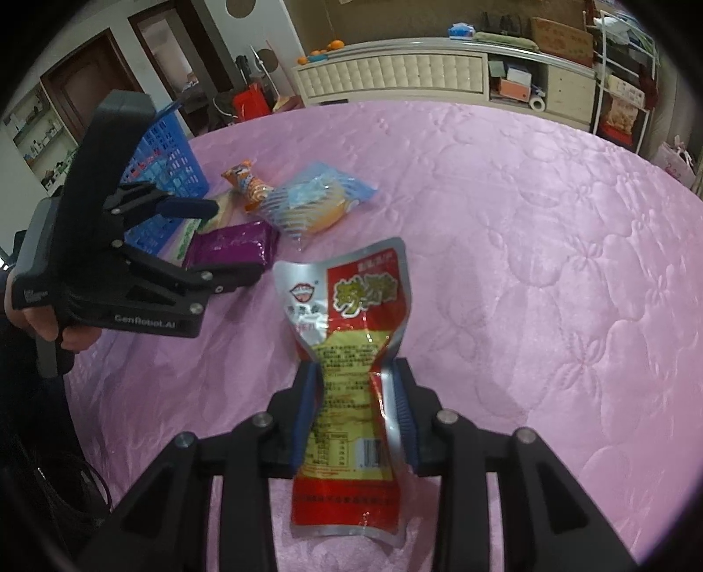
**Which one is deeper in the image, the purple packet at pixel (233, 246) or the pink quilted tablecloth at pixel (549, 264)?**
The purple packet is the farther one.

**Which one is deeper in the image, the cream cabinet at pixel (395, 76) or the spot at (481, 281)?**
The cream cabinet at pixel (395, 76) is the farther one.

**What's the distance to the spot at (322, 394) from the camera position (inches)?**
Roughly 4.2 inches.

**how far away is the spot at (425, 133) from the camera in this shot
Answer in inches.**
About 9.4 inches.

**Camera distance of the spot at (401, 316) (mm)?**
It's 122 millimetres away.

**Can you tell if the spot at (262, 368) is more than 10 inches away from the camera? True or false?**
False

